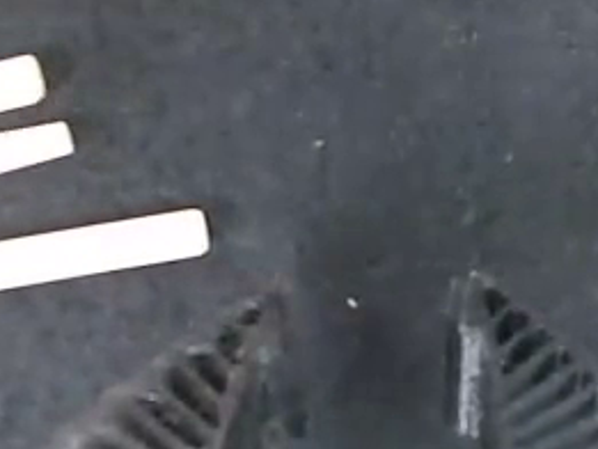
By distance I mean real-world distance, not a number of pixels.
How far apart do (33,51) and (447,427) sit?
71 millimetres

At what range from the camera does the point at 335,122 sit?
131 millimetres

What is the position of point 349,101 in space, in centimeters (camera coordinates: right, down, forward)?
(0.6, -1.5, 13.1)

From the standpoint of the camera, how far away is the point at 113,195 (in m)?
0.133

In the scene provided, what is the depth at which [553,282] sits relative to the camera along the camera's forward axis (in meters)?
0.133

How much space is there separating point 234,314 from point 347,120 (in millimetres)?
28

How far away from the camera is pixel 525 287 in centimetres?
13.3

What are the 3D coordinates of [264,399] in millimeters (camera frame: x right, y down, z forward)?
(-4, 20, 119)

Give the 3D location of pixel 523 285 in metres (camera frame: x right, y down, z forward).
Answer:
(0.029, 0.008, 0.133)

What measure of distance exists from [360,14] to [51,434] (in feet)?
0.217

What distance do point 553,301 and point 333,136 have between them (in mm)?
36

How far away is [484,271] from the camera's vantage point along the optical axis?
0.437 feet

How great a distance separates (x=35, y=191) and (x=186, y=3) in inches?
1.18

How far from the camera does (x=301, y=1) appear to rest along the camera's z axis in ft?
0.424

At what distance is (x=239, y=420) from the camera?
0.357 ft

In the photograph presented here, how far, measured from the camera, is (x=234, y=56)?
0.428ft

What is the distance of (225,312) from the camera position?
13.4 cm
